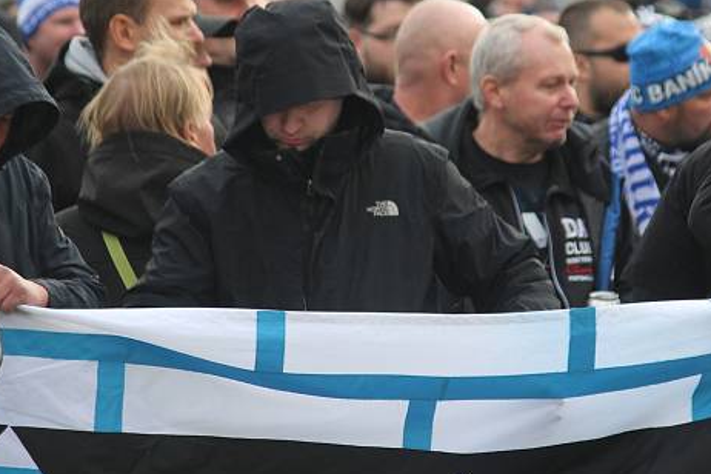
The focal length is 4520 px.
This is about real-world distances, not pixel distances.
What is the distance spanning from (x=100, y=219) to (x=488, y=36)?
1924mm

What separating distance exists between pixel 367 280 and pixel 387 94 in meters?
5.25

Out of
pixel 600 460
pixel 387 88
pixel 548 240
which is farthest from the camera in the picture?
pixel 387 88

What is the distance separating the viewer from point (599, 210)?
13646mm

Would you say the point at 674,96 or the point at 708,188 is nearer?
the point at 708,188

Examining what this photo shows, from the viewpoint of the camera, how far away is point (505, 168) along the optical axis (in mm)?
13552

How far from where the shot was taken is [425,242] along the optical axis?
10900mm

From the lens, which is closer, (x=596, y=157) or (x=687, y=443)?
(x=687, y=443)

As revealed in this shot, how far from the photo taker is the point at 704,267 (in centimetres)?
1206

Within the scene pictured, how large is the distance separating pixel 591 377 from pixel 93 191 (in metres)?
2.34

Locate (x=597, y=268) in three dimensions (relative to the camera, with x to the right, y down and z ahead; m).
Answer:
(0.72, 0.09, 13.47)

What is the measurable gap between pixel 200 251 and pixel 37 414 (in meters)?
0.58

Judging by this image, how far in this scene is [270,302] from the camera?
1088cm

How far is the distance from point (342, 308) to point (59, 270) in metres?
0.77

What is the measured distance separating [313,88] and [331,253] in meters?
0.40

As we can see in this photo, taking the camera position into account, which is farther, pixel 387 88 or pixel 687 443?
pixel 387 88

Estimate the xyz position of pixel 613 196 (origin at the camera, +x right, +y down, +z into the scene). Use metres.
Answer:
(0.79, -0.13, 13.85)

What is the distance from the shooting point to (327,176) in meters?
10.8

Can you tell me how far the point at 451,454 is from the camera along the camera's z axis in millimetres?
10527

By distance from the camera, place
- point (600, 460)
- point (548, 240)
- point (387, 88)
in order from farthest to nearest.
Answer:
point (387, 88) > point (548, 240) > point (600, 460)

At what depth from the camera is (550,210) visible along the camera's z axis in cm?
1344

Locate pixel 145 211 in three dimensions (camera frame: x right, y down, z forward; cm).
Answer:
(-57, -7, 1236)

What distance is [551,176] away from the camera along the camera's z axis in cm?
1363
